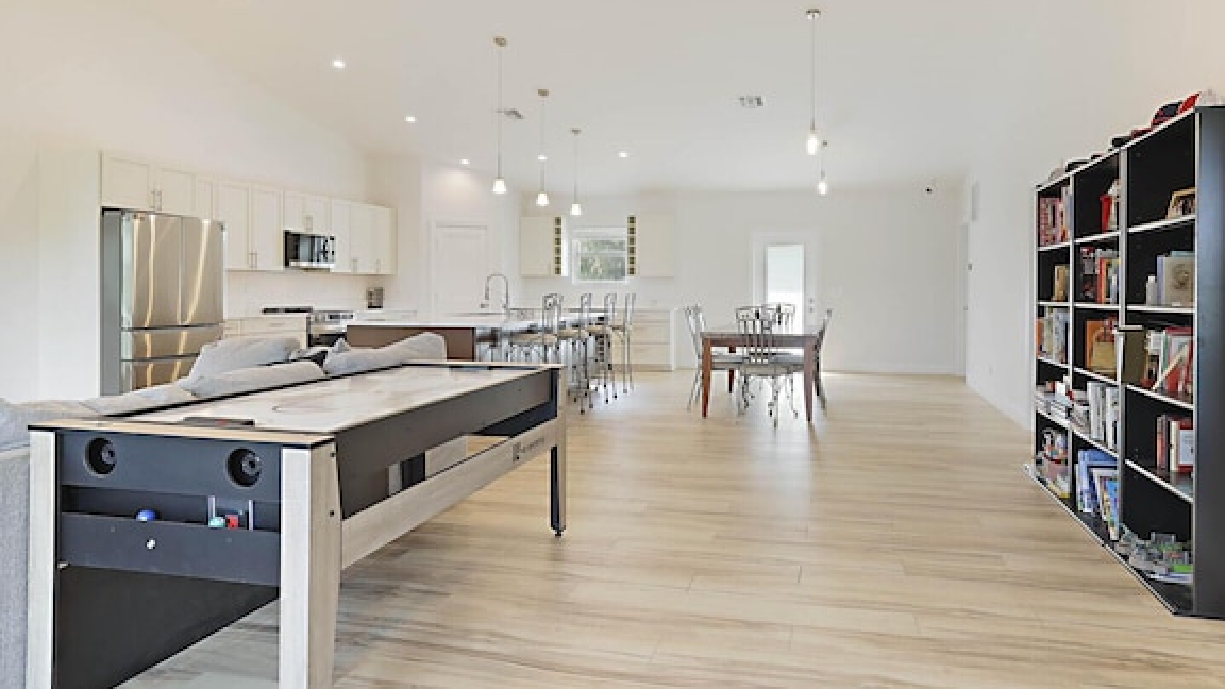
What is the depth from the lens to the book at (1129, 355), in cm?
298.8
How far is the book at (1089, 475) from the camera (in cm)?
344.3
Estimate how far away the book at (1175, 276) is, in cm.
271.4
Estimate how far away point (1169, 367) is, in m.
2.699
